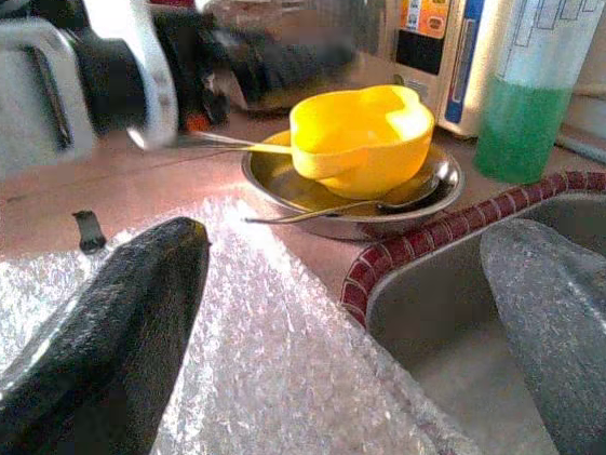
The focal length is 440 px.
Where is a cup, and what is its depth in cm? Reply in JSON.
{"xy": [363, 136], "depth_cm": 37.2}
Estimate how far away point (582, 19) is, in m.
0.297
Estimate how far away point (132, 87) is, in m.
0.198
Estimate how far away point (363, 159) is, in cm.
28.4
